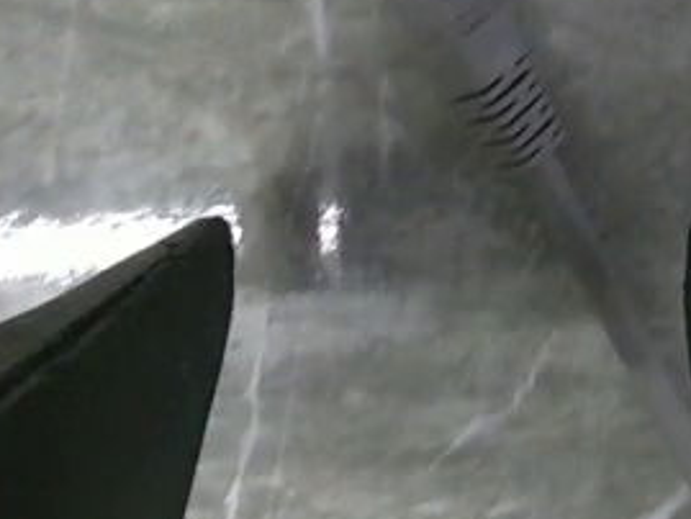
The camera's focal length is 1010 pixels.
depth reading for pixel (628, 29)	14.5cm
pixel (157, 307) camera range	12.2cm
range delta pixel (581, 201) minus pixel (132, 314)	4.4cm
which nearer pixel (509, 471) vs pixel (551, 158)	Pixel (551, 158)
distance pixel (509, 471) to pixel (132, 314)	8.9cm
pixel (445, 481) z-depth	18.3cm
